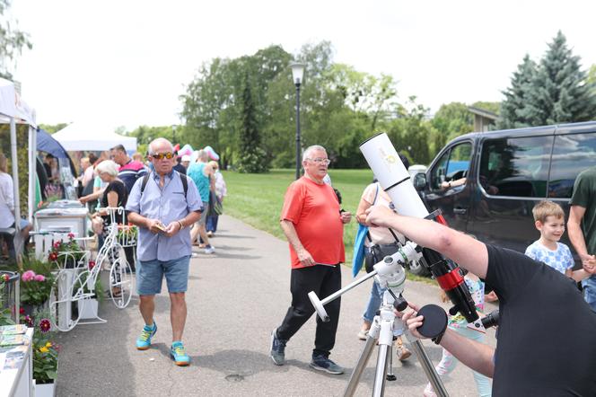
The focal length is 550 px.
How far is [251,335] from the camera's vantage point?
5.83 meters

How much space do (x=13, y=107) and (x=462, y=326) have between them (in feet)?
18.8

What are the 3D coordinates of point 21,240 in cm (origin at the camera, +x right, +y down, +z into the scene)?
(-377, 57, 752)

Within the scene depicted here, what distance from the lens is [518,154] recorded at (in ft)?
22.6

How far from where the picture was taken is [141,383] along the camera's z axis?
450cm

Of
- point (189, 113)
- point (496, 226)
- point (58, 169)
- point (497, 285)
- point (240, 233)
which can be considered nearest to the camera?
point (497, 285)

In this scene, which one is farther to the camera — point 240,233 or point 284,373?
point 240,233

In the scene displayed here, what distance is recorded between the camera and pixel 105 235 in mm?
7559

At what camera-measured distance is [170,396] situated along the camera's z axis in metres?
4.27

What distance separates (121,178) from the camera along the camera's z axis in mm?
7672

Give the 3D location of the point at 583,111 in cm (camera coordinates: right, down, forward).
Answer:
(1573, -477, 3028)

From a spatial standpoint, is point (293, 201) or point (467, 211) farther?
point (467, 211)

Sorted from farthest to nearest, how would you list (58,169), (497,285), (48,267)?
(58,169) > (48,267) > (497,285)

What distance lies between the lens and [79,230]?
7.93 m

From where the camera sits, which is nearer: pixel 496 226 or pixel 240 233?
pixel 496 226

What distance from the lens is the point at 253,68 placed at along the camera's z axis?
65.7 metres

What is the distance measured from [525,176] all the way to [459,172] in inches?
102

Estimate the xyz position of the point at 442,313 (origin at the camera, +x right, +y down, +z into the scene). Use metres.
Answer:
(0.55, 0.43, 2.09)

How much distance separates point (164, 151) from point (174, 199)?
1.51 ft

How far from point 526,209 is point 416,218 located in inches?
204

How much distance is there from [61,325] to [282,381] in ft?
8.77

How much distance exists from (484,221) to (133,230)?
15.0 ft

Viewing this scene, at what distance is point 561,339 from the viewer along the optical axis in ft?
5.59
